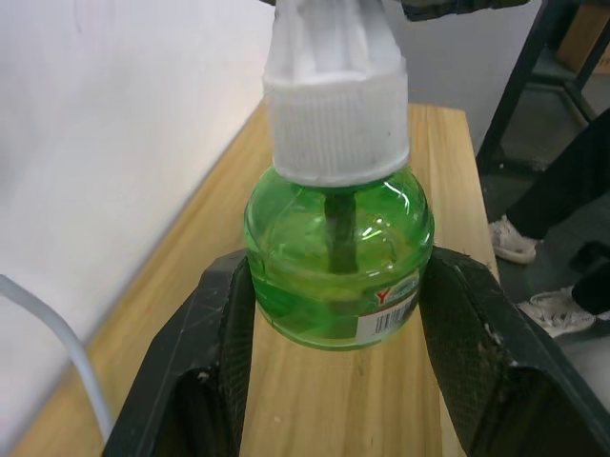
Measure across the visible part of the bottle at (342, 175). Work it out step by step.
Physical span ~ 3.2 cm
Edge pixels: (263, 175), (413, 175)
Span in pixels = 413 - 263 = 150 px
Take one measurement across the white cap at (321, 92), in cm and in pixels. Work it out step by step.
Physical span ~ 2.3 cm
Edge pixels: (265, 94), (406, 90)
Span in pixels = sqrt((406 - 265)**2 + (94 - 90)**2) = 141 px
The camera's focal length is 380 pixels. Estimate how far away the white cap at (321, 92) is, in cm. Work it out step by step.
Depth = focal length * physical span / span in pixels = 380 * 2.3 / 141 = 6.2 cm
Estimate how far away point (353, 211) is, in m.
0.071
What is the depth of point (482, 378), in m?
0.062
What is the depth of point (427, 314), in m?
0.087
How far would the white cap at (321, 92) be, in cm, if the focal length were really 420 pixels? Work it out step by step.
Depth = focal length * physical span / span in pixels = 420 * 2.3 / 141 = 6.9 cm
